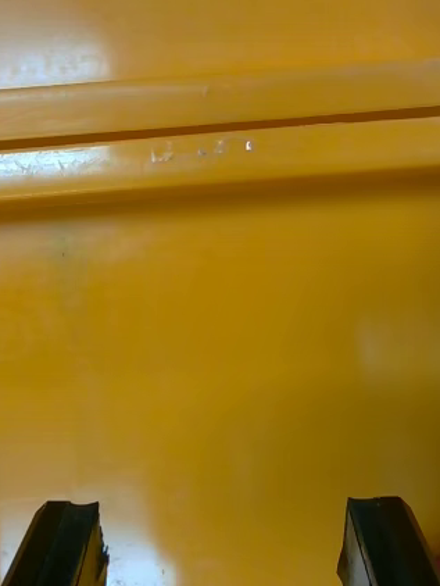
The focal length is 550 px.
<question>What's the depth of the spot at pixel (197, 324) in this frame?</question>
<answer>243 mm.</answer>
<question>Distance from camera to the spot at pixel (344, 442): does it exceed 100 mm? Write 1 for yes and 0 for no.</question>
<answer>1</answer>
<question>Please report the distance between the lens and the spot at pixel (161, 422).</question>
<answer>252 mm.</answer>
<question>How far does the spot at pixel (292, 407) lie from the point of view of this shot?</question>
<answer>253 mm.</answer>
